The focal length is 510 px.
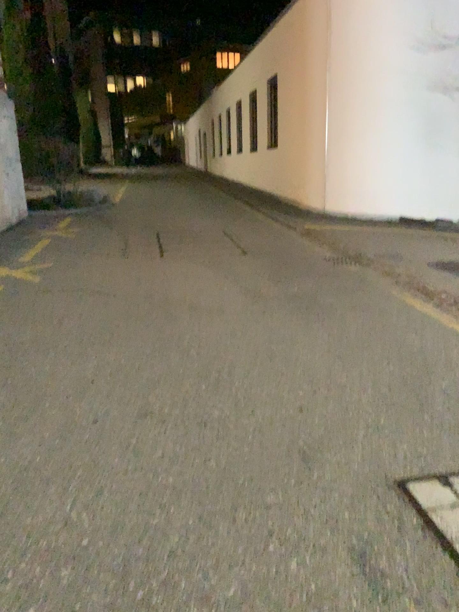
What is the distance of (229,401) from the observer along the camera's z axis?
286 cm

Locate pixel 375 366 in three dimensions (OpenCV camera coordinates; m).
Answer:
(0.96, 0.43, 3.33)

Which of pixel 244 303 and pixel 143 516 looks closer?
pixel 143 516

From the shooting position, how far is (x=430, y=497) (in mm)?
2037

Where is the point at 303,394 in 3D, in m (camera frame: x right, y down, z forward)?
(0.43, 0.55, 2.94)

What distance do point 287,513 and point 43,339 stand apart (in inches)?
99.1

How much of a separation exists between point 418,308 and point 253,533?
3185 millimetres

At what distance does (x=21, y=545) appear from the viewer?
1847mm

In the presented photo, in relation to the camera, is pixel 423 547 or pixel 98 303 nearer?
pixel 423 547

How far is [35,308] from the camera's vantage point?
15.1ft

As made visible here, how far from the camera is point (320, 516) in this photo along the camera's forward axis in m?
1.96

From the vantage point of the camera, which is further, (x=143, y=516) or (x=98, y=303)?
(x=98, y=303)

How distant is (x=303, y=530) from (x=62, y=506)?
0.95 metres

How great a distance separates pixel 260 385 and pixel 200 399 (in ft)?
1.29

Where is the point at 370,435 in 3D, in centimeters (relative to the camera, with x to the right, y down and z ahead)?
(70, 67, 252)

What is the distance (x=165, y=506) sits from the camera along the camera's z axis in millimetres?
2031

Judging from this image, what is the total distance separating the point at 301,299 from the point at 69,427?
2.77 m

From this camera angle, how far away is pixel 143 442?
2473 millimetres

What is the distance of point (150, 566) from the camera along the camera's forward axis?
5.66ft

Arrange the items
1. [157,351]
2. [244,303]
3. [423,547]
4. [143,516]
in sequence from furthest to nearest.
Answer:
1. [244,303]
2. [157,351]
3. [143,516]
4. [423,547]

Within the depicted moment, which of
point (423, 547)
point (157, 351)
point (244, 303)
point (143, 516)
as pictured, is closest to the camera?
point (423, 547)

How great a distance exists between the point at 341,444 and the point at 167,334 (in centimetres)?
184

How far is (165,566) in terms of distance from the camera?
173 cm
